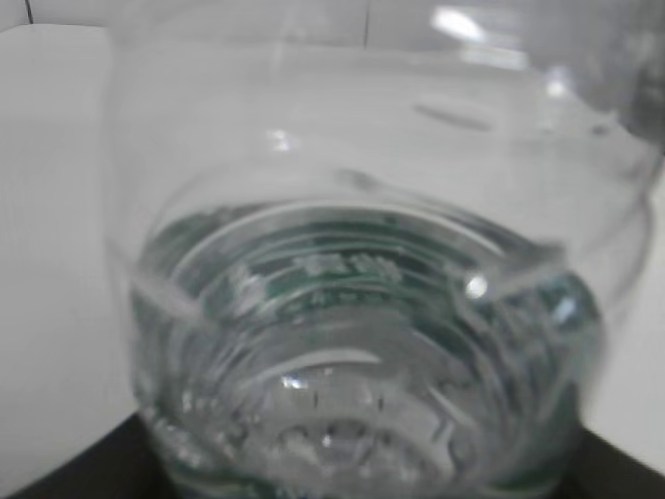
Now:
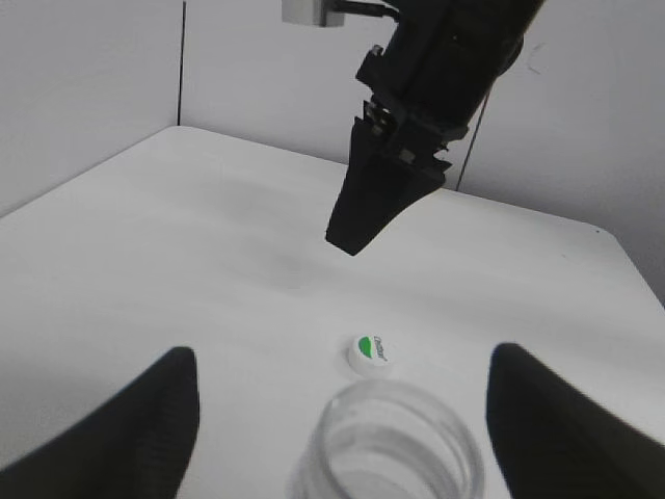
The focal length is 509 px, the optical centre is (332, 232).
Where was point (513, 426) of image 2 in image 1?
on the gripper
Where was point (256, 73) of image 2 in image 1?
out of view
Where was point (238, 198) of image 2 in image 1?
[111, 67]
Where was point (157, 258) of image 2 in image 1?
[8, 123]
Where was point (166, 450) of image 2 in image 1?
on the gripper
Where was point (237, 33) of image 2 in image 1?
out of view
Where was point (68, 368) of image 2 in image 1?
out of view
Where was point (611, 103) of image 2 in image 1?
out of view
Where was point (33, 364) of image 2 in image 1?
out of view
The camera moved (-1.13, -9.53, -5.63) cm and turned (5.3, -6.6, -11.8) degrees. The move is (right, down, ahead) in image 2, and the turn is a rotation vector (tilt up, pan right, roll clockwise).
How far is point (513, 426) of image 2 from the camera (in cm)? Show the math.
In image 1: it moves with the camera, so can't triangulate
Estimated depth ≈ 10.4 cm
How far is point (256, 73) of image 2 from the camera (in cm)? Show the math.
In image 1: out of view, so can't triangulate
Estimated depth ≈ 66.9 cm
